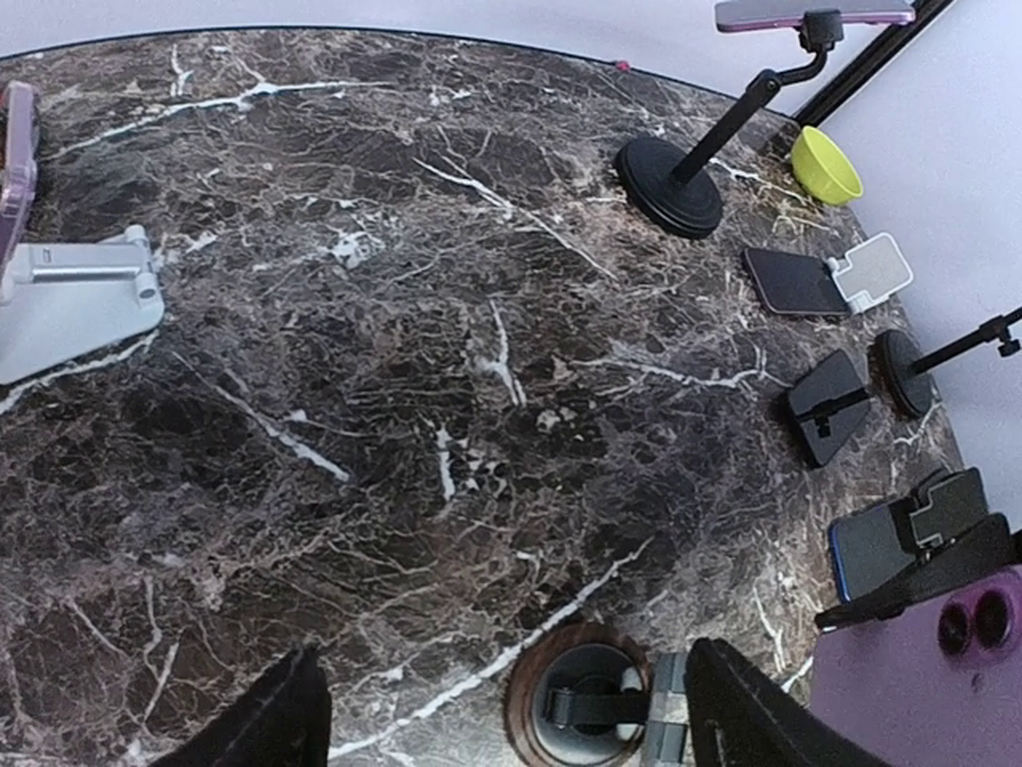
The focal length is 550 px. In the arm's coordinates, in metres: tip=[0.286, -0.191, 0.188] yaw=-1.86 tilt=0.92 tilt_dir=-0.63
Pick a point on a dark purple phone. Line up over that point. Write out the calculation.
Dark purple phone: at (920, 686)
Where the gripper would land: (363, 639)
Gap right in the picture ≈ 0.141 m
Gap up in the picture ≈ -0.029 m
Picture right, in the arm's axes = (cos(yaw), sin(yaw)) = (cos(-1.86), sin(-1.86)) = (-0.285, -0.958)
Picture up, in the arm's axes = (-sin(yaw), cos(yaw)) = (0.958, -0.285)
Move = gap right × picture right + gap up × picture up = 0.141 × (-0.285, -0.958) + (-0.029) × (0.958, -0.285) = (-0.068, -0.127) m
Target = tip + move = (0.286, -0.191) + (-0.068, -0.127) = (0.218, -0.318) m
Length of the move = √((-0.068)² + (-0.127)²) = 0.144 m
Lined up to begin with (within 0.02 m)? 0.144 ≥ 0.02, so no
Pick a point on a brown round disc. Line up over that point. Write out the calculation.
Brown round disc: at (530, 670)
Where the gripper would land: (363, 639)
Gap right in the picture ≈ 0.085 m
Gap up in the picture ≈ -0.016 m
Picture right, in the arm's axes = (cos(yaw), sin(yaw)) = (cos(-1.86), sin(-1.86)) = (-0.285, -0.958)
Picture up, in the arm's axes = (-sin(yaw), cos(yaw)) = (0.958, -0.285)
Move = gap right × picture right + gap up × picture up = 0.085 × (-0.285, -0.958) + (-0.016) × (0.958, -0.285) = (-0.040, -0.077) m
Target = tip + move = (0.286, -0.191) + (-0.040, -0.077) = (0.246, -0.268) m
Length of the move = √((-0.040)² + (-0.077)²) = 0.087 m
Lined up to begin with (within 0.02 m)? 0.087 ≥ 0.02, so no
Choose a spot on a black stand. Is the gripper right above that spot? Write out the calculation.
Black stand: at (668, 182)
Where the gripper would land: (363, 639)
Gap right in the picture ≈ 0.226 m
Gap up in the picture ≈ 0.353 m
Picture right, in the arm's axes = (cos(yaw), sin(yaw)) = (cos(-1.86), sin(-1.86)) = (-0.285, -0.958)
Picture up, in the arm's axes = (-sin(yaw), cos(yaw)) = (0.958, -0.285)
Move = gap right × picture right + gap up × picture up = 0.226 × (-0.285, -0.958) + 0.353 × (0.958, -0.285) = (0.274, -0.317) m
Target = tip + move = (0.286, -0.191) + (0.274, -0.317) = (0.560, -0.508) m
Length of the move = √(0.274² + (-0.317)²) = 0.419 m
Lined up (within 0.02 m)? 0.419 ≥ 0.02, so no
